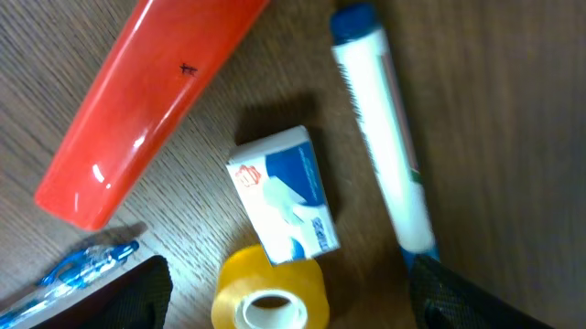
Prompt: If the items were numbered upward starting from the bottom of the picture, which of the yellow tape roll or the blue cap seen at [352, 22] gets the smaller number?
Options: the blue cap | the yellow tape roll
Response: the yellow tape roll

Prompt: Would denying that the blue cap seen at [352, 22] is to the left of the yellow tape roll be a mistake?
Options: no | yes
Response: no

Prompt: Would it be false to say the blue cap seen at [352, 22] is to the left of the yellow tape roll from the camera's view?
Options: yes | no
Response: yes

